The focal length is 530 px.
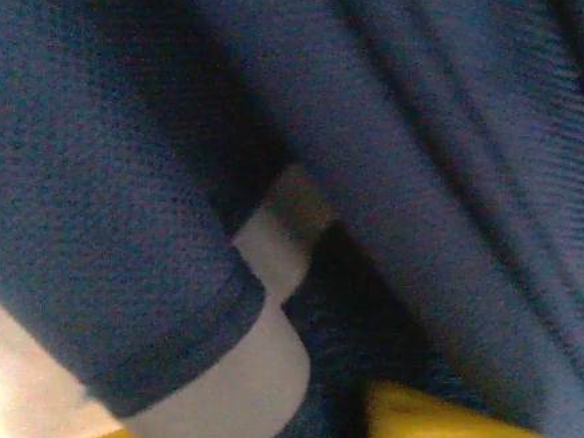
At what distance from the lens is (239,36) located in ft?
0.217

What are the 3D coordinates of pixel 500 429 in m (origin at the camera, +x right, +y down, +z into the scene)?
(0.029, 0.029, 0.071)

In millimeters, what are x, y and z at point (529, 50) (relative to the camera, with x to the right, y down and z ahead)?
(34, -24, 72)

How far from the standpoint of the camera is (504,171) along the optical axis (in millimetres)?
73

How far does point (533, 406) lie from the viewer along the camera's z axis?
85mm

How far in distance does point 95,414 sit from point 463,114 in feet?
0.266

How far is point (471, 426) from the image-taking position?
0.072m

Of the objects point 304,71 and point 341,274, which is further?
point 341,274

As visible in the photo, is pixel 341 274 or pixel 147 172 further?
pixel 341 274

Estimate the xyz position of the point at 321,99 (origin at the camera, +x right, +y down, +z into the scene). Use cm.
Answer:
(0.4, -1.5, 6.7)

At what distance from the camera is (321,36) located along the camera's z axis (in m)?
0.064

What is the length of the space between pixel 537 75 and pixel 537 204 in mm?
19

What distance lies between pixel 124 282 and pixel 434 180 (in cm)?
4.3

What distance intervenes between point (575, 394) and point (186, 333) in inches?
2.67

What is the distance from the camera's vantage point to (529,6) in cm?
7.1

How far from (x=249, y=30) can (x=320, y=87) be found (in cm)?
1.1

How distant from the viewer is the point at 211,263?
6.4 cm

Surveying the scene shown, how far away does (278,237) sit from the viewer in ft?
0.281

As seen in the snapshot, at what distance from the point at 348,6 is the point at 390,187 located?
0.024m

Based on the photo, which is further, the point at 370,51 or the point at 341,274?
the point at 341,274

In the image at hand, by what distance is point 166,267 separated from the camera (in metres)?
0.062
